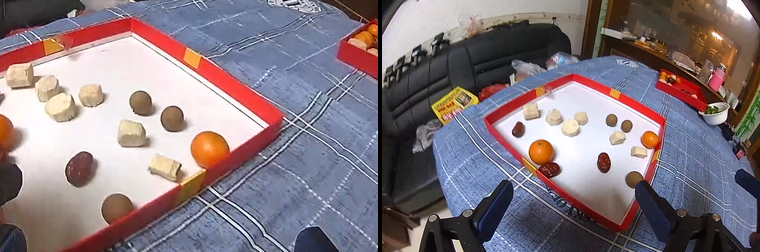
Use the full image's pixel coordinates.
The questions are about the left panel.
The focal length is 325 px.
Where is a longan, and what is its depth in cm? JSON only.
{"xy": [116, 208], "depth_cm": 22.0}
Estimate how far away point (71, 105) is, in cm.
29.6
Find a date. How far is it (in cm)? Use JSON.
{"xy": [79, 169], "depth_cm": 24.6}
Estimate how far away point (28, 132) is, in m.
0.29
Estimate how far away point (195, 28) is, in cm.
47.3
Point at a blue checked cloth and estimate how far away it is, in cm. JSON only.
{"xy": [323, 178], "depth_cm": 27.8}
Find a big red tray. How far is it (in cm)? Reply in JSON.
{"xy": [271, 114], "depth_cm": 30.4}
